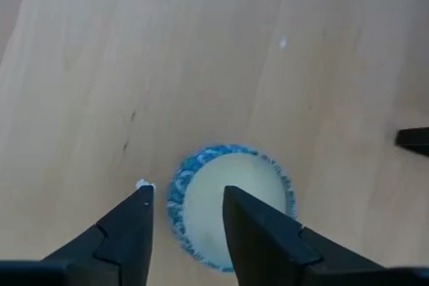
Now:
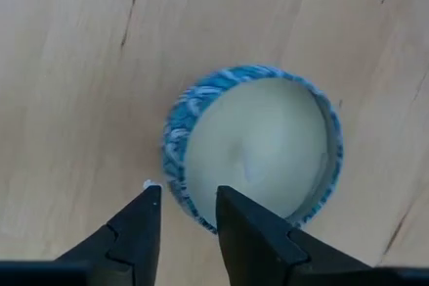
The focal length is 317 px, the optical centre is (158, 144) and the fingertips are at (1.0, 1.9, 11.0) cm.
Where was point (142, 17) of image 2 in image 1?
[140, 125]
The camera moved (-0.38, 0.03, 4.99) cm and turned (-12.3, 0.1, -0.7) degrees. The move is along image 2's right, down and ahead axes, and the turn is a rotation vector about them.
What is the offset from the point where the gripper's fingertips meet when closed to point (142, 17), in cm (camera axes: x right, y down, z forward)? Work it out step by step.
In image 1: (140, 125)
Lens distortion: small
Without the rotation = (140, 125) rotated by (12.3, -0.1, 0.7) degrees = (139, 54)
Disparity in y = 54 − 17 = 37 px
Pixels from centre = 54 − 144 = -90 px
Depth = (focal length × move down − pixels from centre × move ahead) ÷ disparity = (317 × 0.03 − (-90) × 4.99) ÷ 37 = (9.51 − (-449.1)) ÷ 37 = 458.61 ÷ 37 = 12.4 cm
Right of the camera = (x − centre x) × depth ÷ focal length = (142 − 158) × 12.4 ÷ 317 = -0.6 cm
Down from the camera = (y − centre y) × depth ÷ focal length = (17 − 144) × 12.4 ÷ 317 = -5.0 cm
From the fingertips = (right, down, depth) − fingertips = (-0.6, -5.0, 12.4) − (1.0, 1.9, 11.0) = (-1.6, -6.9, 1.4) cm
Between the fingers? no
